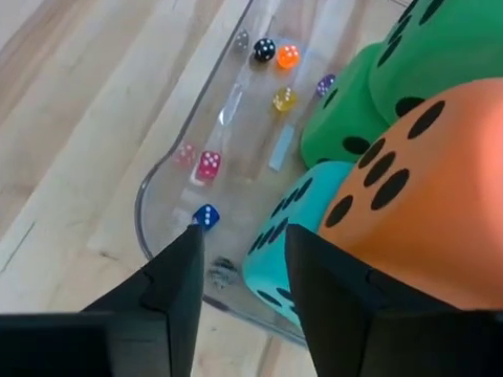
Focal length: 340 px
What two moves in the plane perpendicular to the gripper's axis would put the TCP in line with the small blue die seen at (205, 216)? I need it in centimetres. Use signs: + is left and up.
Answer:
[1.9, -4.4]
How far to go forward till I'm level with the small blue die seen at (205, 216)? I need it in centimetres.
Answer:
11.7
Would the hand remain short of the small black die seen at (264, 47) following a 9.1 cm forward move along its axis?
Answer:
yes
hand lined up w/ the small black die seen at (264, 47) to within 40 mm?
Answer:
no
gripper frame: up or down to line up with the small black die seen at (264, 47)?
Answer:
up
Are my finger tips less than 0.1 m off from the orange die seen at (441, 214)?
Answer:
yes
